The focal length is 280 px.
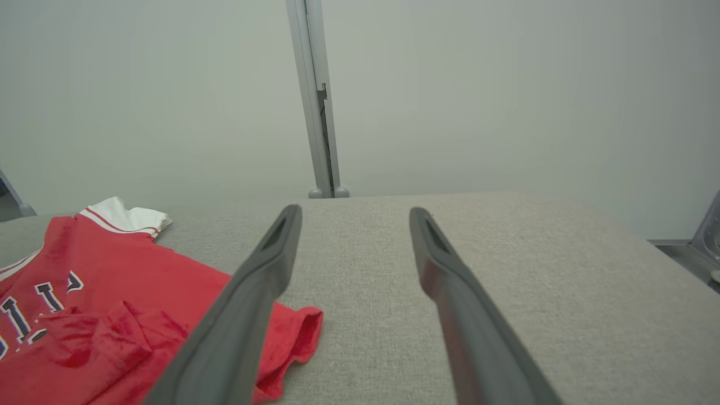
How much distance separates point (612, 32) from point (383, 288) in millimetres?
681

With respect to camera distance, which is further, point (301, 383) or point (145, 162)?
point (145, 162)

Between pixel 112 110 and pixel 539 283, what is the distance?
92.2cm

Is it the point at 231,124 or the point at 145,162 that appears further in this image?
the point at 145,162

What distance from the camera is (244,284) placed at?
0.236ft

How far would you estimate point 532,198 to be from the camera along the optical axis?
0.384 meters

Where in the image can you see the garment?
[113,304]

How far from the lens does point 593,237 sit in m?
0.295

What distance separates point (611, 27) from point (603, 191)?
0.375 m

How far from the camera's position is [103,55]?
1.955ft

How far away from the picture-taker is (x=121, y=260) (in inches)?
11.01

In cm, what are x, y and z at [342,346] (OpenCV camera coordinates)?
(-1.2, 10.8, 20.0)

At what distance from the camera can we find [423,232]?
0.300ft

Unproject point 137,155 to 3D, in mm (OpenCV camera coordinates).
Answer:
(-584, -118, 710)

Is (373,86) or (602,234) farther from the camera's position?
(373,86)

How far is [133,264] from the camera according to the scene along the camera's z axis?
0.275m

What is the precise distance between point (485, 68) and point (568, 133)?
0.820 feet

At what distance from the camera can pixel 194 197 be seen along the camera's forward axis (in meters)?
0.761
